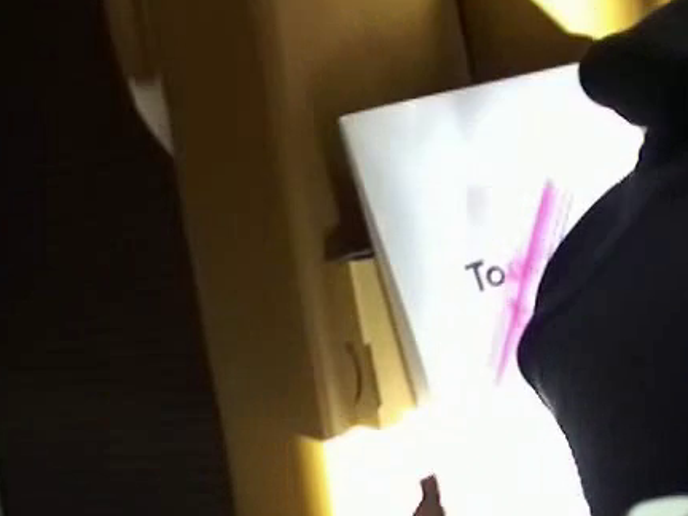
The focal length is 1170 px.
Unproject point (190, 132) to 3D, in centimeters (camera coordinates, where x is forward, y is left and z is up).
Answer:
(82.2, 9.7, 8.1)

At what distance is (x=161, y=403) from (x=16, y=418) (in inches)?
13.33

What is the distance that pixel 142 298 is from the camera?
1959 millimetres

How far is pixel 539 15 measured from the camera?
958 millimetres

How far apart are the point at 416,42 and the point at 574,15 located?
127 mm

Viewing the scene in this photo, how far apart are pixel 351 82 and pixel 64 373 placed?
132.5cm

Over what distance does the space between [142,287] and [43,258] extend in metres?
0.215

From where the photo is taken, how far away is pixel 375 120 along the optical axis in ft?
2.679

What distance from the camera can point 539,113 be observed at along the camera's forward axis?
849 millimetres

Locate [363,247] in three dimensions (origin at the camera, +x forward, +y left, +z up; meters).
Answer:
(0.845, -0.016, 0.007)

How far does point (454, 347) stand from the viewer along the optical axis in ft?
2.682

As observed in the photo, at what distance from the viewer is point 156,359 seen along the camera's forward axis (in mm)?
1954

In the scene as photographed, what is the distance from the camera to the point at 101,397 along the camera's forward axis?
80.08 inches

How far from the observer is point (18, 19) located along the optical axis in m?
2.055

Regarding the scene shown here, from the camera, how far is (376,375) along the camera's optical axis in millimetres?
835

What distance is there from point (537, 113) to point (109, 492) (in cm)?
140.0

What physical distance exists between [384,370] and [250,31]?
0.242m

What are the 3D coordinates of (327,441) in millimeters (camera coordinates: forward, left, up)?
(801, 11, -125)
